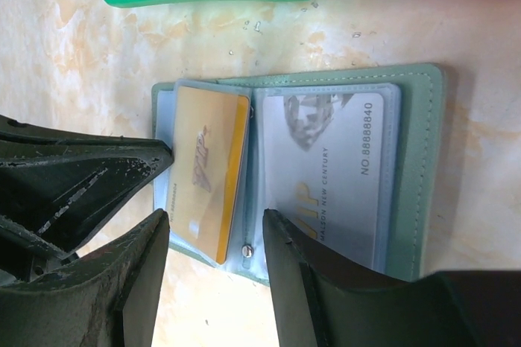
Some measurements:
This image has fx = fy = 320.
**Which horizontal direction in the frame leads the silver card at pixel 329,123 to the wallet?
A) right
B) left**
A) right

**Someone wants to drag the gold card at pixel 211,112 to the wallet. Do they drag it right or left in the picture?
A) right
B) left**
A) right

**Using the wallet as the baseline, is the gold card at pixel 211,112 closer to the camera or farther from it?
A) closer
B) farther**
B) farther

